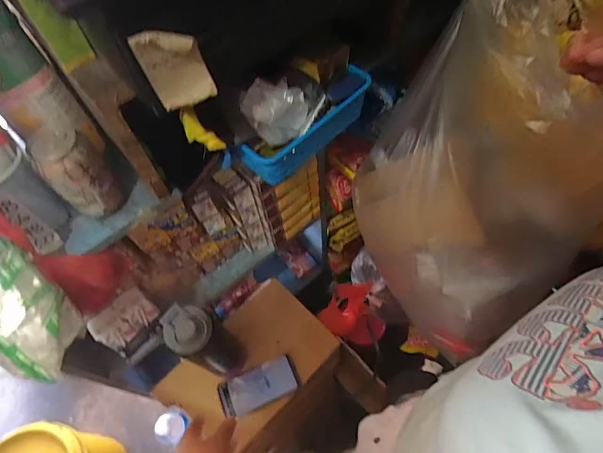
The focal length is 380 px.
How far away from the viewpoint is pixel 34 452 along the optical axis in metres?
0.95

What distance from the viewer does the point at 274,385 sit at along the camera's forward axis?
742 mm

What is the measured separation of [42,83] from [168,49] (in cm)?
21.7

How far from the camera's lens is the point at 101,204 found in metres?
0.47

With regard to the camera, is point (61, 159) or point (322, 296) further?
point (322, 296)

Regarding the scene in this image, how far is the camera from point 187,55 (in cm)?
30.3

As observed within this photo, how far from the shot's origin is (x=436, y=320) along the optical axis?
59.7cm

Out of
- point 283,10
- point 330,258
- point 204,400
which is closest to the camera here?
point 283,10

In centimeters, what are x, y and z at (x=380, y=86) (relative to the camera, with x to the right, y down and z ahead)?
(14.8, -26.4, 71.0)

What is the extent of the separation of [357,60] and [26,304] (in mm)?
575

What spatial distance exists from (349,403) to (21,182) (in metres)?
1.06

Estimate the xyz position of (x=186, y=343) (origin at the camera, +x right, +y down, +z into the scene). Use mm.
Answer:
(-164, 166, 538)

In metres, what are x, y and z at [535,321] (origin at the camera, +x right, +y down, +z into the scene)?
(0.142, 0.058, 0.229)

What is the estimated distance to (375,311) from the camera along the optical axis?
2.931ft

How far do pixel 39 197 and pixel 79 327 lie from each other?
0.17 meters

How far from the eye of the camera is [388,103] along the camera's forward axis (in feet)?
2.49

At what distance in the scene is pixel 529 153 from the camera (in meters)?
0.37

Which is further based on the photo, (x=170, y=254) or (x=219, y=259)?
(x=219, y=259)

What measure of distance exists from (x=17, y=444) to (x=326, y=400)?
2.698ft

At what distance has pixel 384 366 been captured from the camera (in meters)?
0.92

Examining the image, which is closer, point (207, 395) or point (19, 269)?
point (19, 269)

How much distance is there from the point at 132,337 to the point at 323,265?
1.939 feet

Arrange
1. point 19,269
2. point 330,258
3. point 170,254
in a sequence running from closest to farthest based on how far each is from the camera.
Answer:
point 19,269 → point 170,254 → point 330,258
